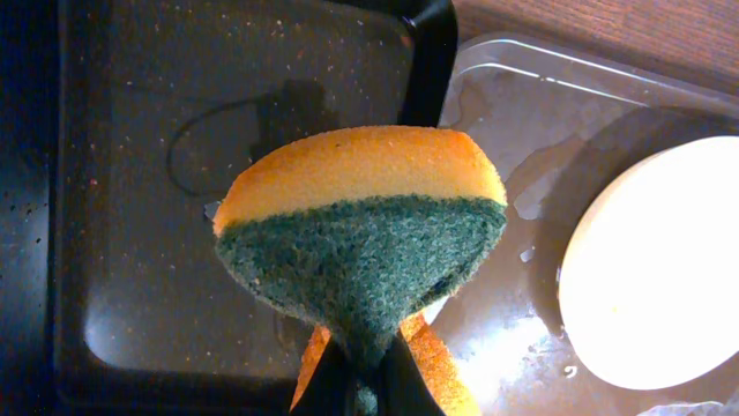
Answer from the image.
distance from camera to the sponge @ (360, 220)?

7.0 cm

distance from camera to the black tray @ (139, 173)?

19.6 cm

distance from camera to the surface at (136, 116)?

18.9 cm

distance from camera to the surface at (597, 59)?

22.2 cm

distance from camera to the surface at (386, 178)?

7.3 cm

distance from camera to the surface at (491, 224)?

7.7 cm

